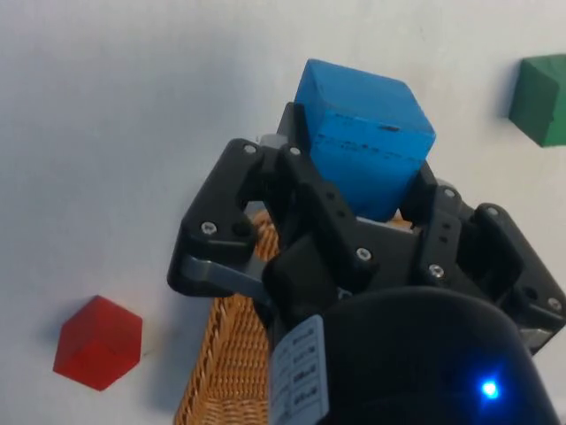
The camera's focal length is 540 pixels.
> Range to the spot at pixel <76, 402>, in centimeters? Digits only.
53.8
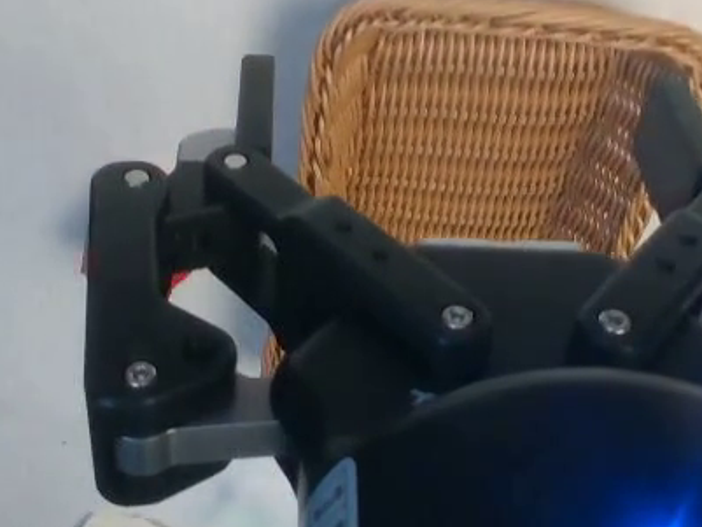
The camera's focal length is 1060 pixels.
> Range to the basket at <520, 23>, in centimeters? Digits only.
47.9
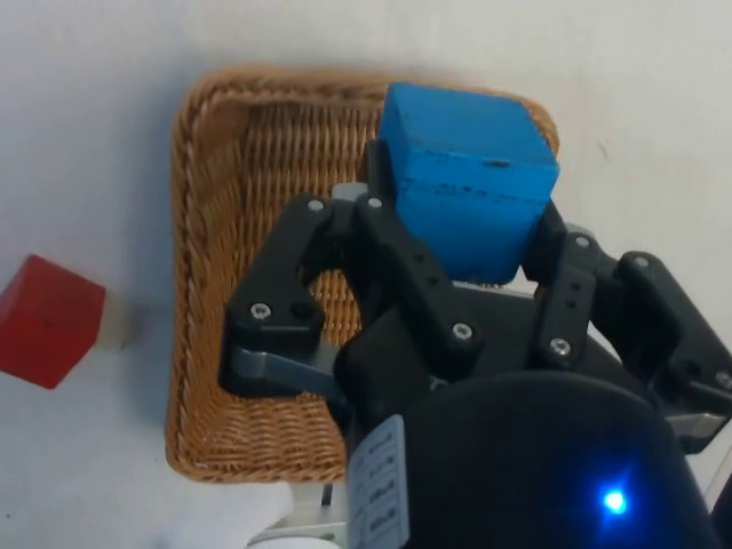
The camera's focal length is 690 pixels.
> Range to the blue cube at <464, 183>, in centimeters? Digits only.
19.0
